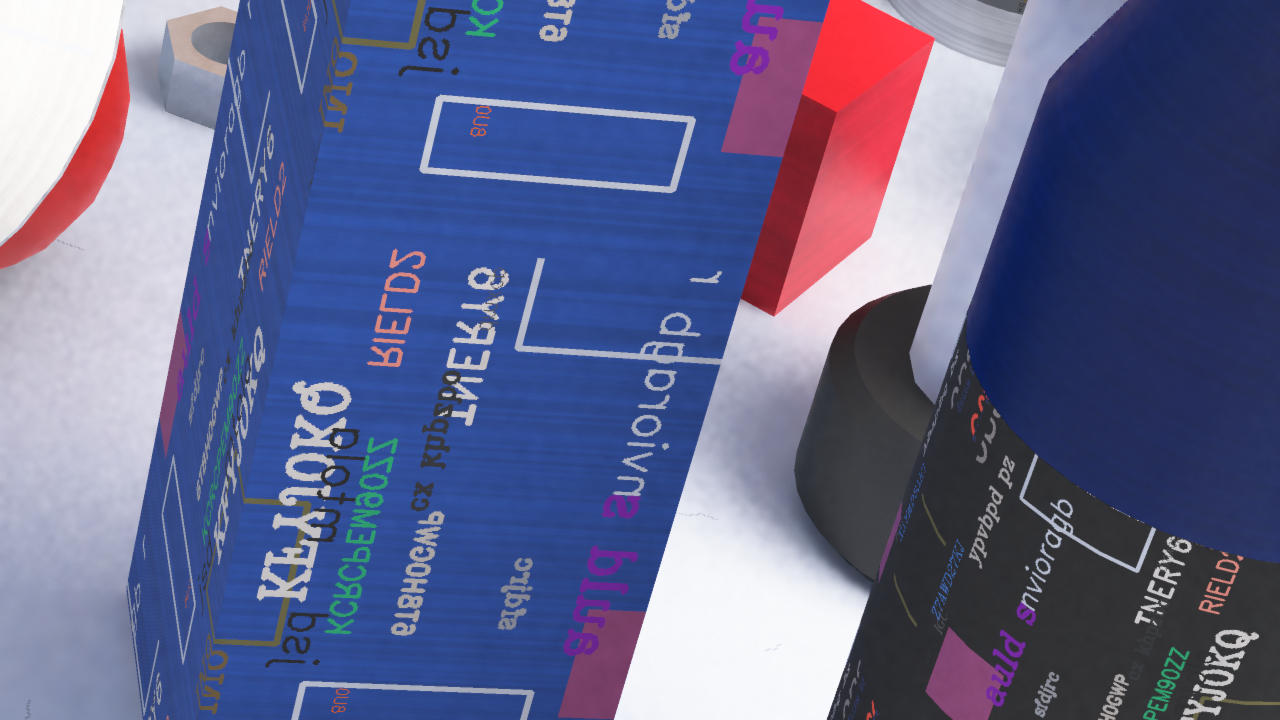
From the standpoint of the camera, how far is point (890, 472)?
705 mm

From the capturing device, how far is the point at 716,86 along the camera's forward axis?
538 millimetres

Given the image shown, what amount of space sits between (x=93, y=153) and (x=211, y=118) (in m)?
0.088

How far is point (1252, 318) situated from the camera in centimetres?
47.9

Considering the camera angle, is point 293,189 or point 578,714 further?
point 578,714

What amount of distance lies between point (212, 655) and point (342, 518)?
33mm

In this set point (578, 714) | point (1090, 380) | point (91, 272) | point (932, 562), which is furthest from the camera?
point (91, 272)

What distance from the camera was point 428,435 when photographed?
1.863 feet

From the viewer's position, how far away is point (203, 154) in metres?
0.788

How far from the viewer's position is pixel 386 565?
0.582 meters

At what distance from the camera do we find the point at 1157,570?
503mm

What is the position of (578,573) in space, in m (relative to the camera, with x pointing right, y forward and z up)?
(-0.010, 0.591, -0.034)

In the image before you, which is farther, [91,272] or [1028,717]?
[91,272]

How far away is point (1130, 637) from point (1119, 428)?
32 mm

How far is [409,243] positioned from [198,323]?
8.3 centimetres

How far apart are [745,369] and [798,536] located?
0.053 meters

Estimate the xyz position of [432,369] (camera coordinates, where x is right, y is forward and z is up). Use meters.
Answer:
(-0.031, 0.560, -0.001)

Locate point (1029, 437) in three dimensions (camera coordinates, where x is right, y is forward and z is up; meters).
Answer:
(0.053, 0.507, -0.010)

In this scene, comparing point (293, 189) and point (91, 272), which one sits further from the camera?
point (91, 272)

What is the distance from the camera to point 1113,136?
49.0 cm

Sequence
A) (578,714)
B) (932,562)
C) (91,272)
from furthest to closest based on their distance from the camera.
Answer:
(91,272), (578,714), (932,562)

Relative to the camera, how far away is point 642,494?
583 millimetres

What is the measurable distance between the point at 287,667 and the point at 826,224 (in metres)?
0.231
